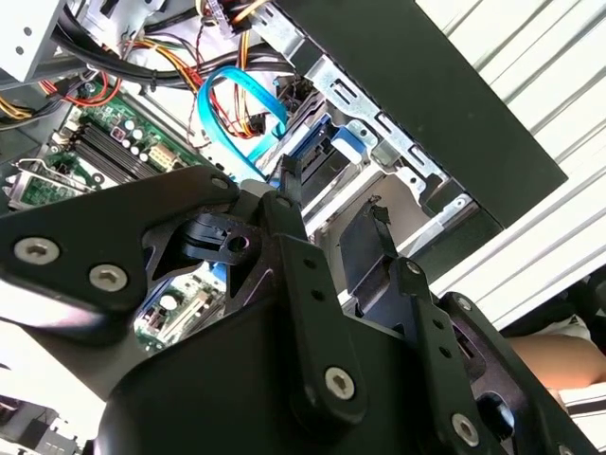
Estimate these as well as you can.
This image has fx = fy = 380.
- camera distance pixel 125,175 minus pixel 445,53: 8in
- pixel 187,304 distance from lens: 17in
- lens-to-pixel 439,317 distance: 4in
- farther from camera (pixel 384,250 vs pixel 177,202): Pixel 384,250
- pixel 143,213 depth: 3in
